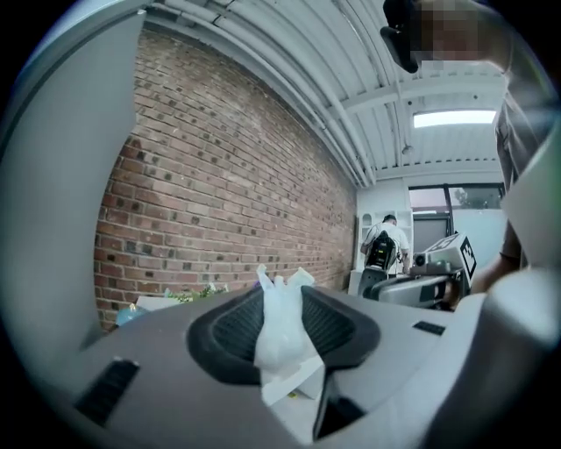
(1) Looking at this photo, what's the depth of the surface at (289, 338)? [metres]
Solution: 0.080 metres
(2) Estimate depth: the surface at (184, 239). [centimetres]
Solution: 55.2 centimetres
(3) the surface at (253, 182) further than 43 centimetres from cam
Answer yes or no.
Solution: yes
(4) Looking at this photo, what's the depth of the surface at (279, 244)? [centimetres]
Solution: 100.3 centimetres
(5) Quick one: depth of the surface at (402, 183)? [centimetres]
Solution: 221.7 centimetres
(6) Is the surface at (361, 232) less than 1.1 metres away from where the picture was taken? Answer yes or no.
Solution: no
